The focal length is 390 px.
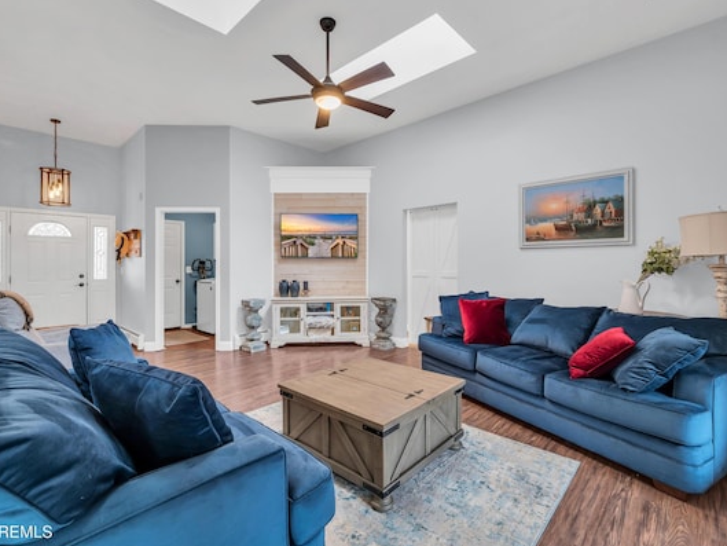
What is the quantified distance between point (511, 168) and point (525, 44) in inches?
50.4

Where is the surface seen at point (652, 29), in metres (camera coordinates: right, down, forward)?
(2.42, -2.04, 3.26)

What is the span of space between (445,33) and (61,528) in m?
4.17

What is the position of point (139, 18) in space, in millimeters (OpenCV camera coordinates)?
(-1778, -2017, 3014)

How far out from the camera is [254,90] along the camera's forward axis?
4260mm

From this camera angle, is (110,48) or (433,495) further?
(110,48)

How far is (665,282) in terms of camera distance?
3.44 m

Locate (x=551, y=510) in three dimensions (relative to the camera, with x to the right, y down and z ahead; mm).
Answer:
(947, 1196, 2002)

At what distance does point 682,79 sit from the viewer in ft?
10.8

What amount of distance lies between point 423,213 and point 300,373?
8.97ft

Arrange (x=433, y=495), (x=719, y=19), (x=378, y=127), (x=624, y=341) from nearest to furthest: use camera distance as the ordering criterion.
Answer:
(x=433, y=495)
(x=624, y=341)
(x=719, y=19)
(x=378, y=127)

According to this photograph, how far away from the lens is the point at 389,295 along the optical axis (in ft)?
19.0

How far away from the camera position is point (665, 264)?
3.18m

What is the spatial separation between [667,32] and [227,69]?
156 inches

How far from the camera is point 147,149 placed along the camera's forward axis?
5350 millimetres

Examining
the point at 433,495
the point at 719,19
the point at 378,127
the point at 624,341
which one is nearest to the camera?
the point at 433,495

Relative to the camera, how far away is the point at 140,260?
557cm

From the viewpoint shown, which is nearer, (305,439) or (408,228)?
(305,439)

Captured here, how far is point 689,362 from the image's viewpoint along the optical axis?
2.22 meters

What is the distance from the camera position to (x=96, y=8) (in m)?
2.90

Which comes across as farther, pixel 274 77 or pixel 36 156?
pixel 36 156

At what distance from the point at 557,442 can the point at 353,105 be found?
301 cm

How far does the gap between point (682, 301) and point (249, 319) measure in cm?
480
